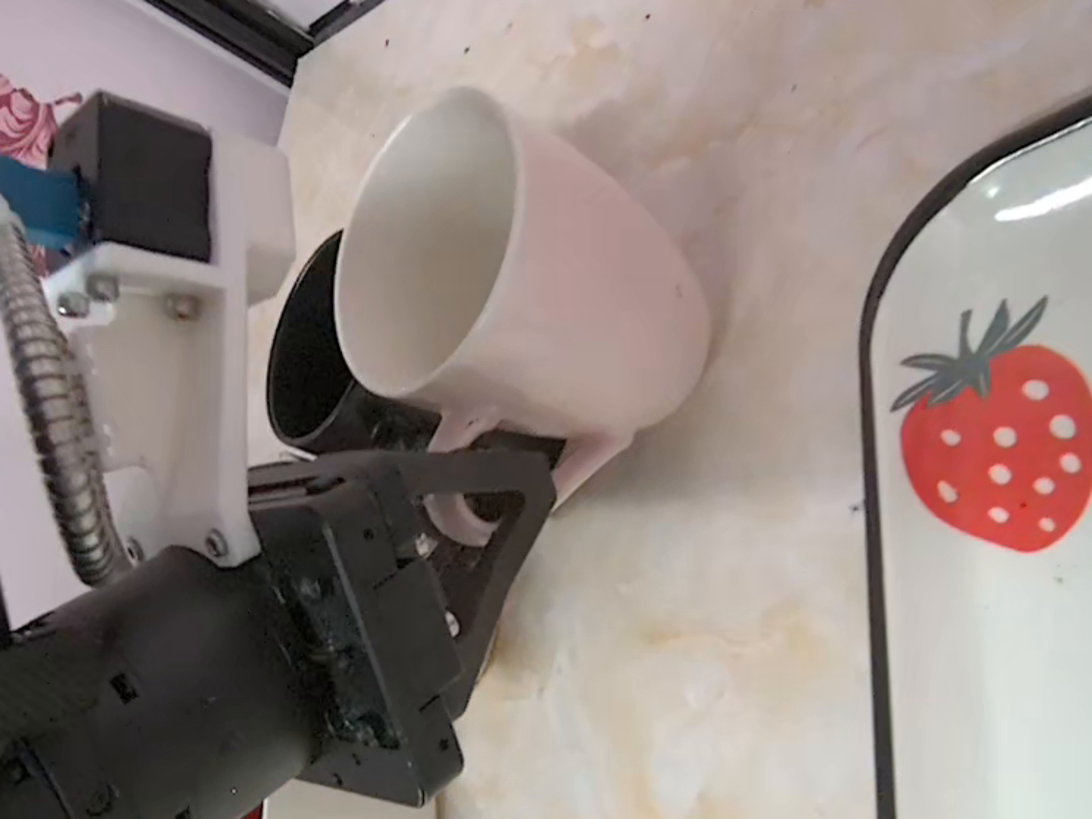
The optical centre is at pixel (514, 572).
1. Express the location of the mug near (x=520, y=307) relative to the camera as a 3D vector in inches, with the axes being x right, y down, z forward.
[0.4, -2.4, 10.6]
